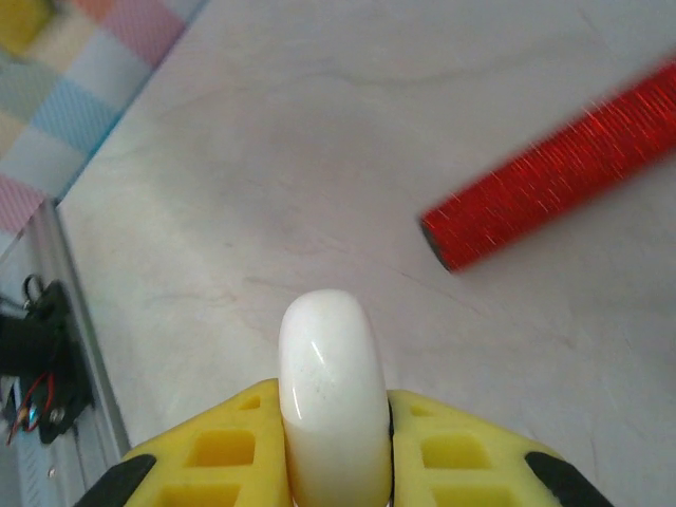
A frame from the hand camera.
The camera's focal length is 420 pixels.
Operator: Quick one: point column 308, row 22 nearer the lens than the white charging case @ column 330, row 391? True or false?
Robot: False.
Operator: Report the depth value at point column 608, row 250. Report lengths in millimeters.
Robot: 203 mm.
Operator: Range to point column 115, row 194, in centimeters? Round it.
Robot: 52 cm.
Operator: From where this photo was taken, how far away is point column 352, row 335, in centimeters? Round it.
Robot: 8 cm.
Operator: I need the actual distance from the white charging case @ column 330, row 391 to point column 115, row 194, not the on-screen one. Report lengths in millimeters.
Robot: 538 mm.
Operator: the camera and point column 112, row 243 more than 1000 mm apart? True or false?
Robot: False.
